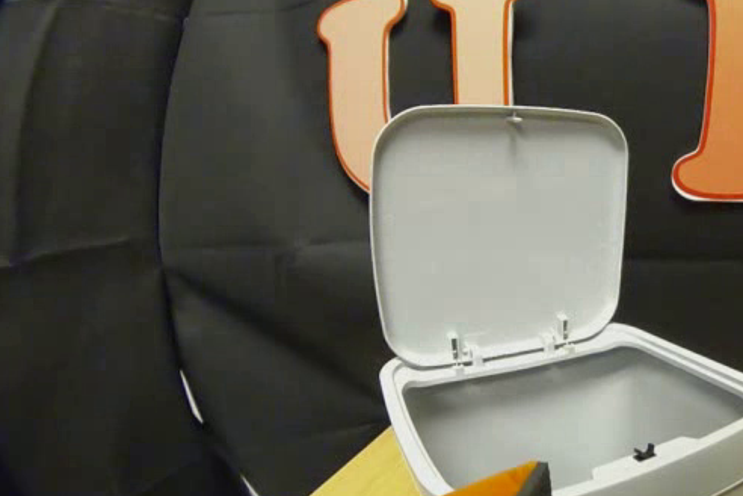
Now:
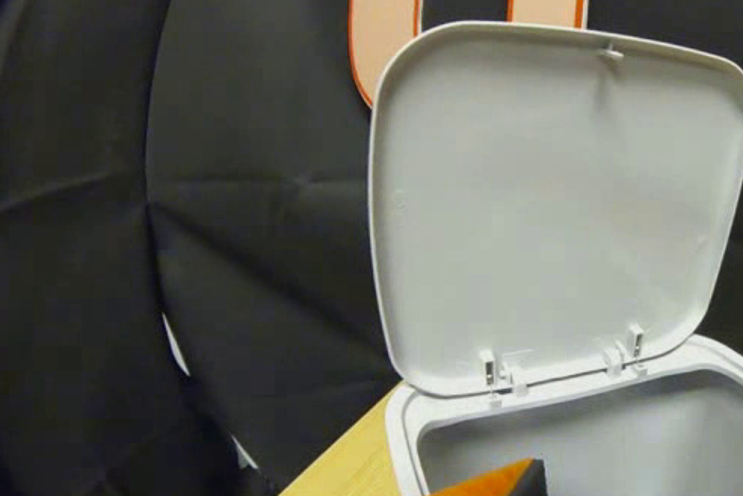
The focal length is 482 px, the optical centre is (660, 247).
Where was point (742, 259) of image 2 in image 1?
[654, 272]
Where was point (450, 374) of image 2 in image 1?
[426, 350]
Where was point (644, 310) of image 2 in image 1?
[567, 302]
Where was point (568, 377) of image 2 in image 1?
[515, 354]
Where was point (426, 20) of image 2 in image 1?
[393, 106]
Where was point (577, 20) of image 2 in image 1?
[505, 97]
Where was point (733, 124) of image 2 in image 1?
[613, 161]
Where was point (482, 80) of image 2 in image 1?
[432, 148]
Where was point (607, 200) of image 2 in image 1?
[526, 221]
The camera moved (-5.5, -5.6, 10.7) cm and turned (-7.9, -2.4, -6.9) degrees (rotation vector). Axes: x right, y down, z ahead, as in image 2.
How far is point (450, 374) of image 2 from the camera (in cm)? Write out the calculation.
In image 1: (426, 350)
Lens distortion: too large to triangulate
Depth: about 23.8 cm
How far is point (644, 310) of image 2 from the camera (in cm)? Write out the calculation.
In image 1: (567, 302)
Lens distortion: too large to triangulate
Depth: about 30.5 cm
